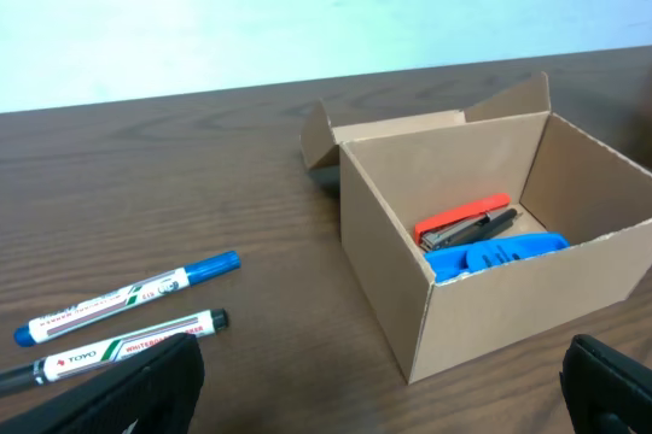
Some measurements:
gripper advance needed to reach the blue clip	17.6 centimeters
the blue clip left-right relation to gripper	right
